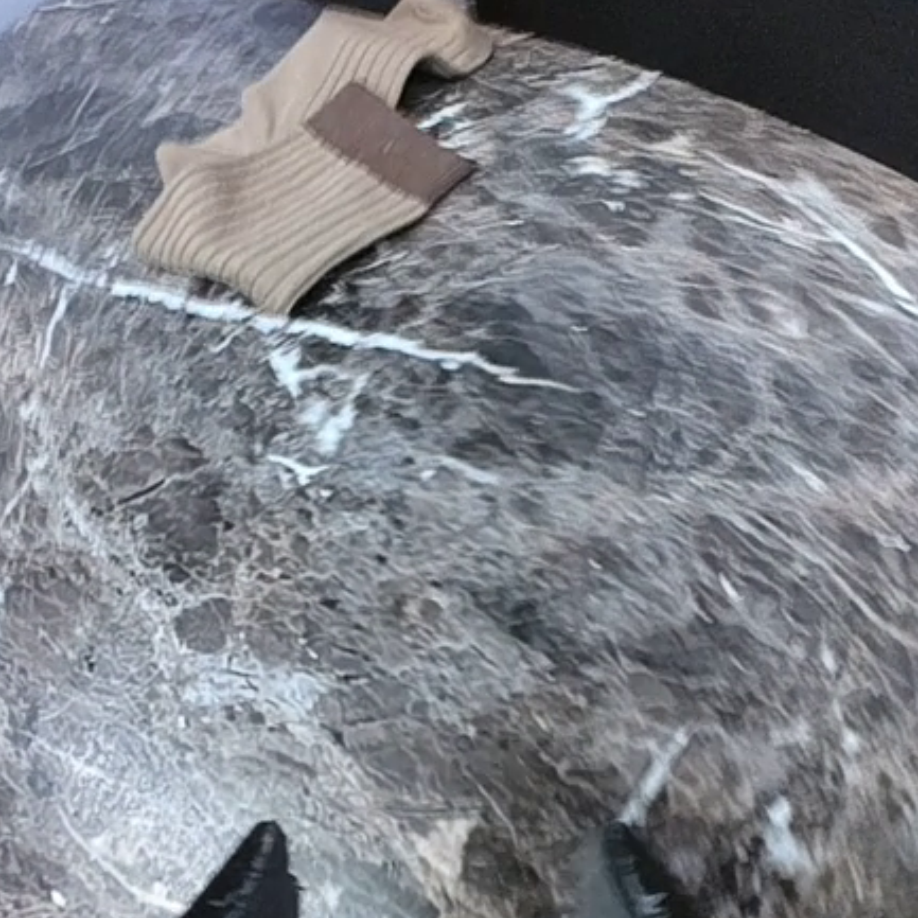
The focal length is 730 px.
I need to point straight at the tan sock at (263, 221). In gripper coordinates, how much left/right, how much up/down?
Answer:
The sideways and vertical offset from the gripper's axis to the tan sock at (263, 221) is 6.3 cm to the left and 6.9 cm up.
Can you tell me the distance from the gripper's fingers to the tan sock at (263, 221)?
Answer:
The gap between the jaw tips and the tan sock at (263, 221) is about 21.5 cm.
